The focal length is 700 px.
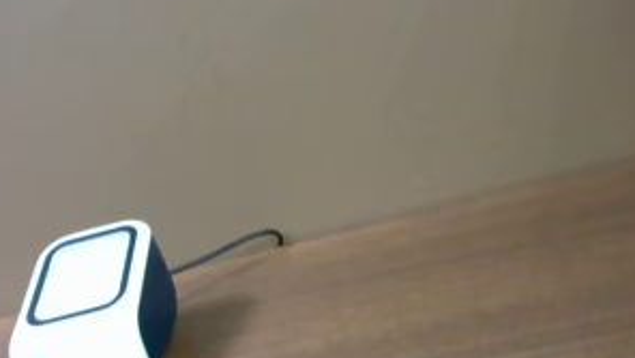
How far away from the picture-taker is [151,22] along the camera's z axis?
0.58 meters

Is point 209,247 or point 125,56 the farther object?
point 209,247

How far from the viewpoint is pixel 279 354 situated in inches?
19.04

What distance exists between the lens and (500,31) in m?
0.56

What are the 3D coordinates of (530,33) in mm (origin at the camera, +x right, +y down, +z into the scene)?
(178, -122, 564)

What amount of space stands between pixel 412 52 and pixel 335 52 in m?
0.06

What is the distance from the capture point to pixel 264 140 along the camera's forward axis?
0.62m

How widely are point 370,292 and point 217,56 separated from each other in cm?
23.0

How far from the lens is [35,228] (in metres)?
0.66

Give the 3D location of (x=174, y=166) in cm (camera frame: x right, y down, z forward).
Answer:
(-11.9, -1.0, 63.0)

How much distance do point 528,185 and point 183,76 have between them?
31.0 cm

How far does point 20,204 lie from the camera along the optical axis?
0.65 m

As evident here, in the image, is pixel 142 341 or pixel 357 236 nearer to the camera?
pixel 142 341

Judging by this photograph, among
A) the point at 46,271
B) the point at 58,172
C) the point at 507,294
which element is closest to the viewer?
the point at 507,294

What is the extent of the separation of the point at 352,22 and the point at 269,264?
0.719ft

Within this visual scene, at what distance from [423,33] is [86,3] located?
264 mm

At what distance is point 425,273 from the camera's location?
0.52 m

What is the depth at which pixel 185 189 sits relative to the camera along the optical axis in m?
0.64

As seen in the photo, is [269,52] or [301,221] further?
[301,221]

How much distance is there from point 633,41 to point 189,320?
0.43 m

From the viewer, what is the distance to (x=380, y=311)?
0.49m

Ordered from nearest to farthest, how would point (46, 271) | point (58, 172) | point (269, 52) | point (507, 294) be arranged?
point (507, 294) → point (46, 271) → point (269, 52) → point (58, 172)

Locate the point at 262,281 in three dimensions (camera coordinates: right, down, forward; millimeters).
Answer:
(-43, 87, 595)
